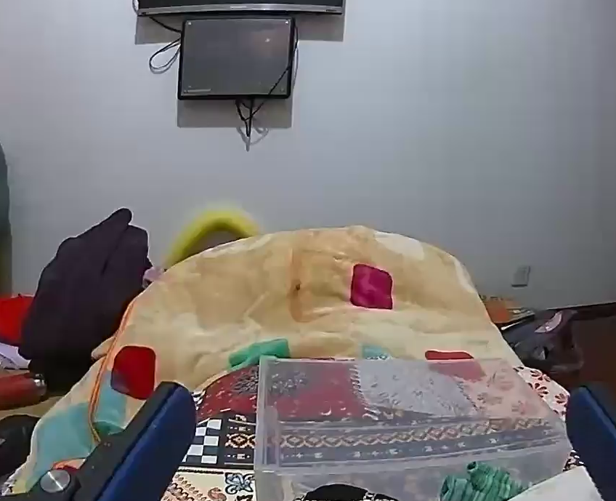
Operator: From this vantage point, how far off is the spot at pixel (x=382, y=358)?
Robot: 0.63 meters
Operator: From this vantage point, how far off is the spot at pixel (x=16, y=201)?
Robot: 1.54 meters
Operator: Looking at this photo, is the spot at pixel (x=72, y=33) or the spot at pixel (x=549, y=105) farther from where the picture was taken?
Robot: the spot at pixel (x=549, y=105)
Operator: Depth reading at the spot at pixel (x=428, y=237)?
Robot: 1.77 meters
